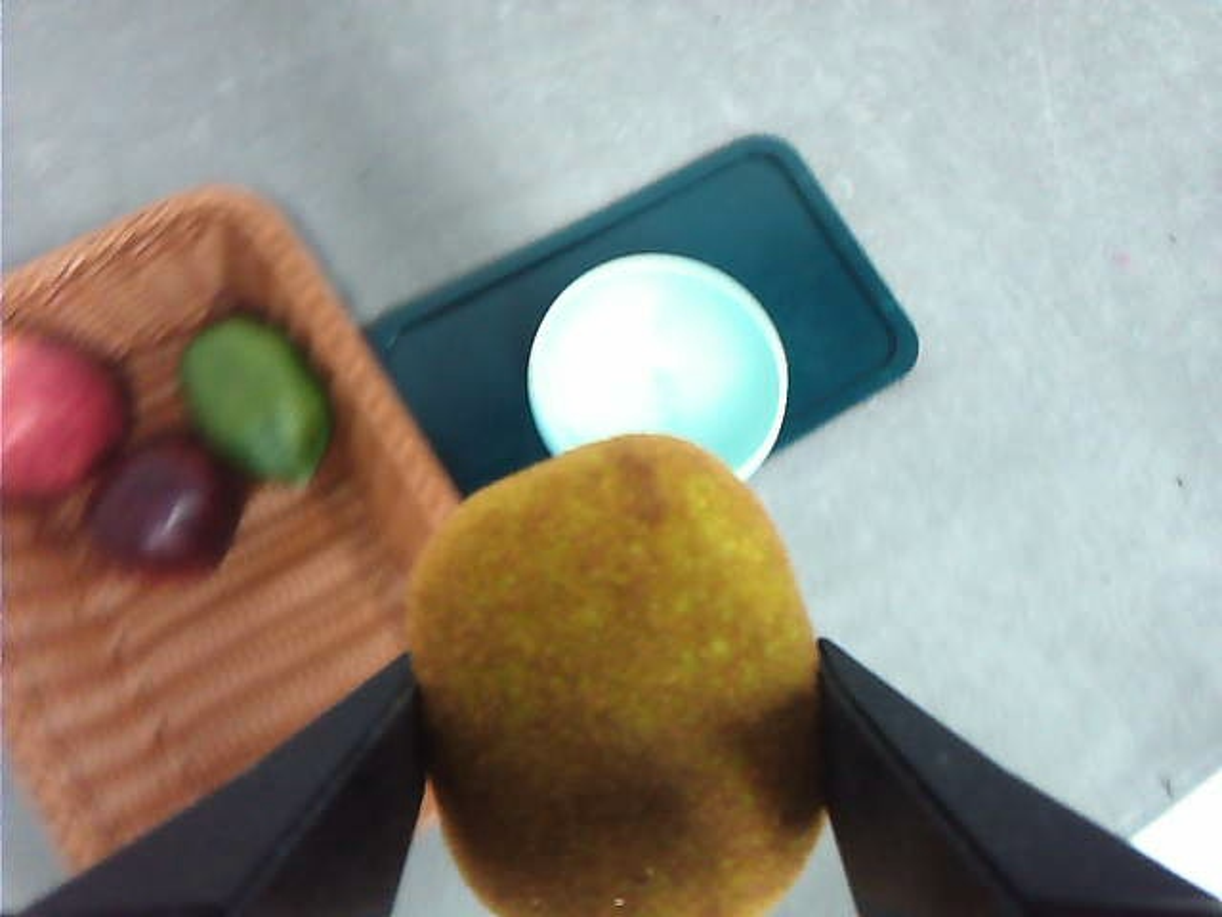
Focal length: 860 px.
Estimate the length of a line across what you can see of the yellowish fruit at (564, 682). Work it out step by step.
True size ~ 4.9 cm
Edges: (420, 689), (819, 670)
Size in pixels = sqrt((819 - 420)**2 + (689 - 670)**2) = 399 px
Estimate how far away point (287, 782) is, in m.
0.086
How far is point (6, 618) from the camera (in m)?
0.359
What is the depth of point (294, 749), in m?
0.092
